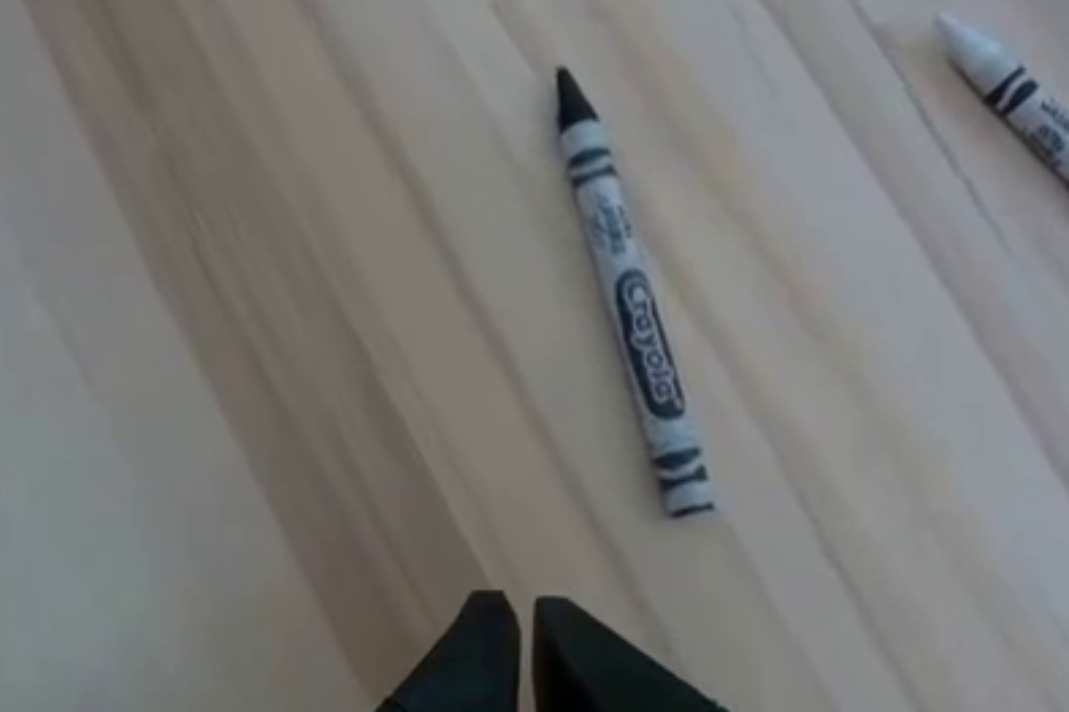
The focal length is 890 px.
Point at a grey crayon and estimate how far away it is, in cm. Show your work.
Pixel: (626, 293)
Edge pixels: (561, 66), (693, 513)
Size in the image = √((693 - 561)² + (513 - 66)²) = 466 px
Actual size ≈ 9.2 cm
Depth = focal length · actual size / size in the image = 890 · 9.2 / 466 = 17.6 cm
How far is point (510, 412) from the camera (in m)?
0.161
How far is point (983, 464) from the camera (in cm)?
17.4
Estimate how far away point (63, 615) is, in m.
0.141
